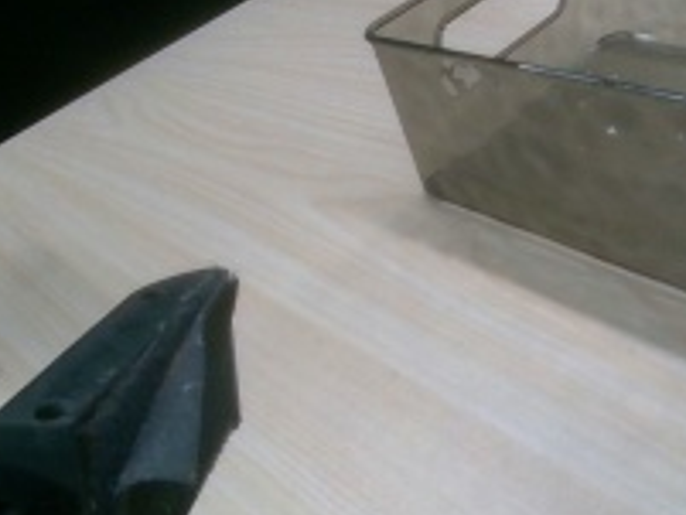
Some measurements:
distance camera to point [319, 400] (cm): 25.7
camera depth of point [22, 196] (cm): 46.2
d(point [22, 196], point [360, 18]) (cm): 23.8
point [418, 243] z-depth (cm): 30.2
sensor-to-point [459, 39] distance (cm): 43.1
